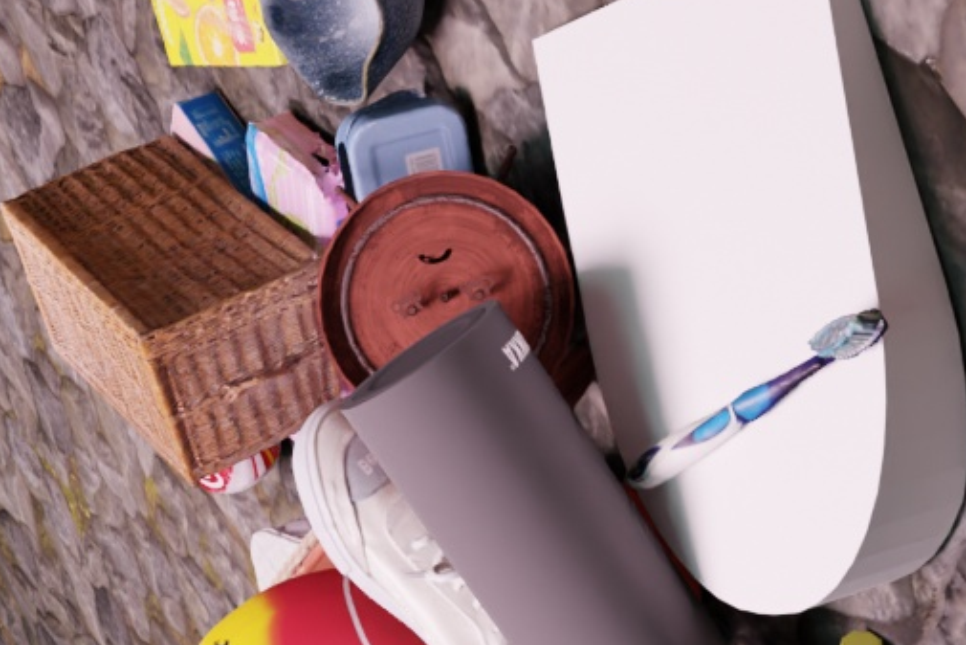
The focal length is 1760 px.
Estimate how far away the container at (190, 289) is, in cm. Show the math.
Edge pixels: (119, 151), (257, 454)
Physical span across the line of sight ≈ 19.4 cm
Apparent span = √((257 − 119)² + (454 − 151)²) = 333 px
Distance from the camera = focal length × physical span / apparent span = 1760 × 19.4 / 333 = 102.5 cm
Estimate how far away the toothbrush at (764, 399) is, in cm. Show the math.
Edge pixels: (629, 480), (882, 314)
Physical span across the line of sight ≈ 12.0 cm
Apparent span = √((882 − 629)² + (480 − 314)²) = 303 px
Distance from the camera = focal length × physical span / apparent span = 1760 × 12.0 / 303 = 69.7 cm
